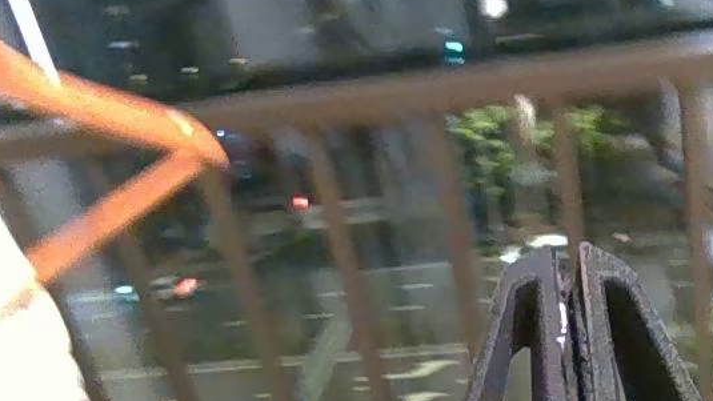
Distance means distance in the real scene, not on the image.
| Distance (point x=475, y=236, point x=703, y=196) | 264 millimetres |
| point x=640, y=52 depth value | 871 millimetres |
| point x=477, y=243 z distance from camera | 1026 millimetres |
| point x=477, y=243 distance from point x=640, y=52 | 290 millimetres |
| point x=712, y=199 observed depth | 919 millimetres |
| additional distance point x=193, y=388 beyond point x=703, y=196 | 318 millimetres |
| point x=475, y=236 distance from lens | 1024 millimetres |
